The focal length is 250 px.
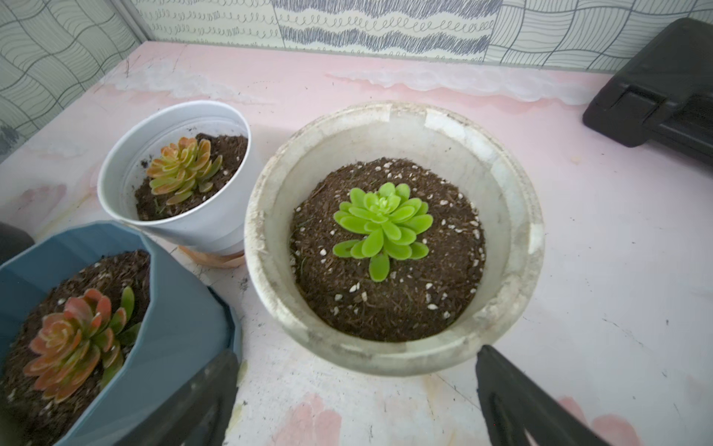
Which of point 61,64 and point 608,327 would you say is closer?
point 608,327

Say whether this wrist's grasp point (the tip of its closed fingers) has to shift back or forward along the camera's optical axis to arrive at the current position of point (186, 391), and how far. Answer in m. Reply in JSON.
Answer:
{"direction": "back", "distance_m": 0.023}

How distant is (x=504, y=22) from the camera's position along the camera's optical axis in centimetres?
40.8

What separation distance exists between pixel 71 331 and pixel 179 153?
5.43 inches

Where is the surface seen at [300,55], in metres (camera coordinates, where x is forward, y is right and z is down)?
(0.507, -0.107, -0.308)

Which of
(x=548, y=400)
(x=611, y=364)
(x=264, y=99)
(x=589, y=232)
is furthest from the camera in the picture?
(x=264, y=99)

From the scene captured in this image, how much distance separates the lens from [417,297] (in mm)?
153

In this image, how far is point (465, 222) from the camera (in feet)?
0.583

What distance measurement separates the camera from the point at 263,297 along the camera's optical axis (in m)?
0.124

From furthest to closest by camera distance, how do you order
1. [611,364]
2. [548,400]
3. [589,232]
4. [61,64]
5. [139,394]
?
[61,64] → [589,232] → [611,364] → [139,394] → [548,400]

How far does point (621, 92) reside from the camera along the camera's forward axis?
0.294 metres

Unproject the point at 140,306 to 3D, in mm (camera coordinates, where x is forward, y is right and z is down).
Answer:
(186, -159, 62)

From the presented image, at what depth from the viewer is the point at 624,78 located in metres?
0.293

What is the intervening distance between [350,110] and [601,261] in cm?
29.1

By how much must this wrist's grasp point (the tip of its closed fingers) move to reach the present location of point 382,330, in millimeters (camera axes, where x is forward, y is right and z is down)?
(54, 17, 12)

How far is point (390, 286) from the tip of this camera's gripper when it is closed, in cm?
6.6

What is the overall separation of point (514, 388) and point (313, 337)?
0.252ft

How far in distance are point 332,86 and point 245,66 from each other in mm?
205

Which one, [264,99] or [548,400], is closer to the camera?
[548,400]

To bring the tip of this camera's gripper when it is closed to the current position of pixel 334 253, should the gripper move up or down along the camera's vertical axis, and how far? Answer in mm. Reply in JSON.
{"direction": "up", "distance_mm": 28}

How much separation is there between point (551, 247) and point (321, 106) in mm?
372

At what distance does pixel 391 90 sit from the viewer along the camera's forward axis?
0.424m

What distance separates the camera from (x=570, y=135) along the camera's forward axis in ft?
1.116

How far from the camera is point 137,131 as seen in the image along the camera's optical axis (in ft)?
0.778

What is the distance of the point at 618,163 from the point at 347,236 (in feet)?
1.209

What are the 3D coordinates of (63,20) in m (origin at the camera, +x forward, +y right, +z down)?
(0.507, -0.591, -0.374)
